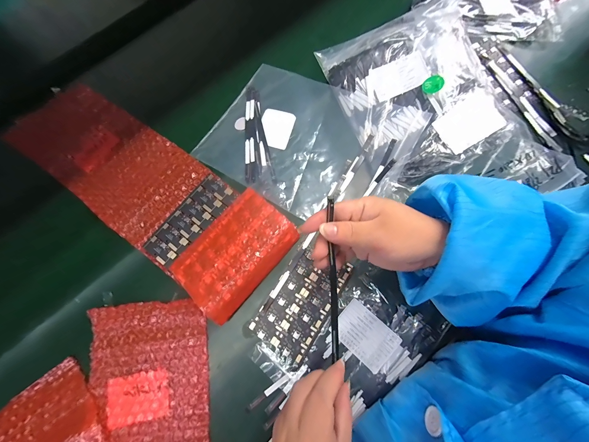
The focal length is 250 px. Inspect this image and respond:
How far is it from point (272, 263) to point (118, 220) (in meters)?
0.220

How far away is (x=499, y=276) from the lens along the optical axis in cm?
17.9

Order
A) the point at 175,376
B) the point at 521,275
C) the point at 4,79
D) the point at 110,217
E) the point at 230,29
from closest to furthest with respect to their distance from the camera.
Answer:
the point at 521,275
the point at 175,376
the point at 110,217
the point at 230,29
the point at 4,79

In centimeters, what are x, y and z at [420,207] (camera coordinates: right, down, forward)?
(12.4, -1.3, 24.3)

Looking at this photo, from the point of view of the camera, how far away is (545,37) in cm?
38.9

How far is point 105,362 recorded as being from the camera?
298 mm

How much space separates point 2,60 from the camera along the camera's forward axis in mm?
882

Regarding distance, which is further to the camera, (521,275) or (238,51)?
(238,51)

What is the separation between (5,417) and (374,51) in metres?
0.654

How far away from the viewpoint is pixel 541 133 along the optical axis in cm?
35.4

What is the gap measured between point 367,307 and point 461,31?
41.9 cm

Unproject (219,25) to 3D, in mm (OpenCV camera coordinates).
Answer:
(-161, -420, 533)

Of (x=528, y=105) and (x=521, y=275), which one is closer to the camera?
(x=521, y=275)

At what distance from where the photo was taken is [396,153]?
32.2cm

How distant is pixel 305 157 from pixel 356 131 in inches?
3.36

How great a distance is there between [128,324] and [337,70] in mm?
450

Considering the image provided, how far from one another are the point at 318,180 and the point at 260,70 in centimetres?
21.6

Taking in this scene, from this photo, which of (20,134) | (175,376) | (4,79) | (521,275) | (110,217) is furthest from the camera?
(4,79)

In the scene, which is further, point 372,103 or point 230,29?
point 230,29

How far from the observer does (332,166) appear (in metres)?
0.352

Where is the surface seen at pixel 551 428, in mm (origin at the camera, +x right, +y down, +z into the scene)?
(133, 107, 128)

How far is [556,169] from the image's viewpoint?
308 mm

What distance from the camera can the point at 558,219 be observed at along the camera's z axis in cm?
19.6
